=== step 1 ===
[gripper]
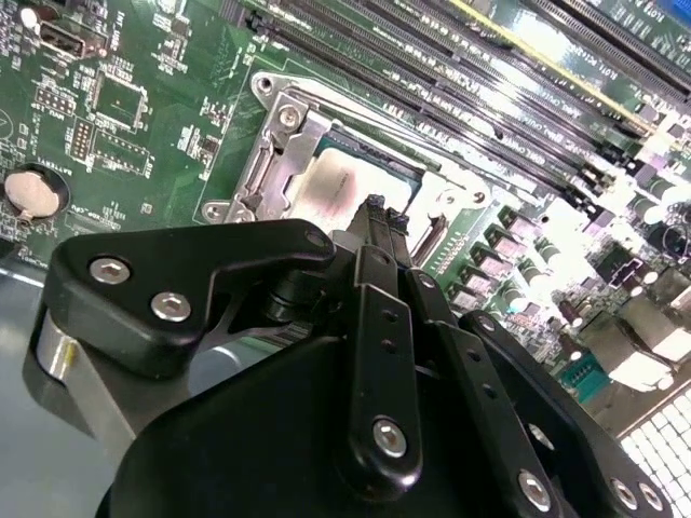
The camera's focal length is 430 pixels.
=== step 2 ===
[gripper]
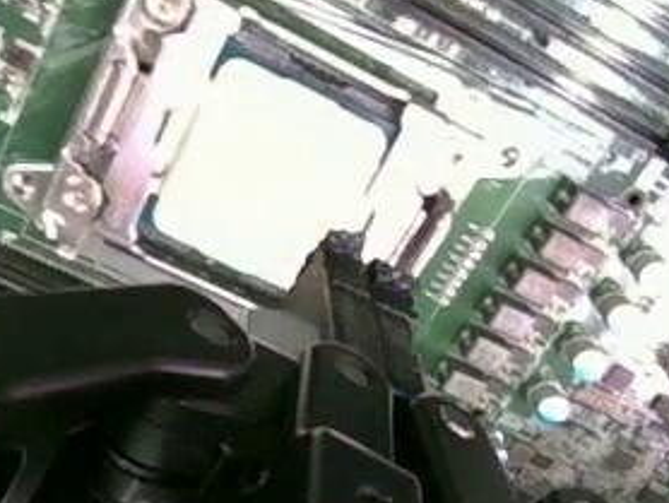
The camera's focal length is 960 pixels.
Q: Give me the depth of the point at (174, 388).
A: 0.103 m
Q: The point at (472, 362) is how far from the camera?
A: 0.235 m
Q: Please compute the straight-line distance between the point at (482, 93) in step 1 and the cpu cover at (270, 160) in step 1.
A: 0.080 m
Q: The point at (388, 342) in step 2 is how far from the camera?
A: 0.139 m
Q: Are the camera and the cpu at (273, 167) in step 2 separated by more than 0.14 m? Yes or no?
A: yes
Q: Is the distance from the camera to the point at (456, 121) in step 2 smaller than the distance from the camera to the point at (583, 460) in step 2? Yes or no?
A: yes
